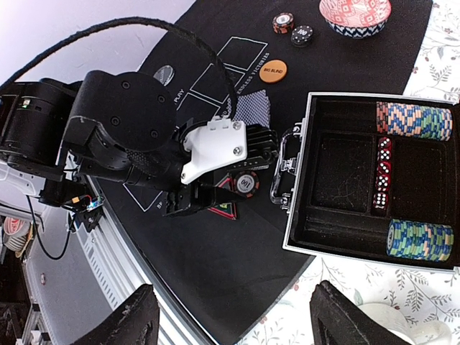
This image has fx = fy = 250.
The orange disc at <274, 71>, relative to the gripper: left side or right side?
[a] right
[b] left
a
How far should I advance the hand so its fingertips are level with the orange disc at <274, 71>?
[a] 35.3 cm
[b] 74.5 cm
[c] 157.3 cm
a
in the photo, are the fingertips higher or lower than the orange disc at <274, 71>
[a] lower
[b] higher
a
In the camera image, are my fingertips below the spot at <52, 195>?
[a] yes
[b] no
a
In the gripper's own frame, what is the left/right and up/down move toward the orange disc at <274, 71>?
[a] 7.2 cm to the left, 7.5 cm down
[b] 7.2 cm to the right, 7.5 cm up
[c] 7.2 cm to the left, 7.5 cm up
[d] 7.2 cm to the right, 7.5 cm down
b
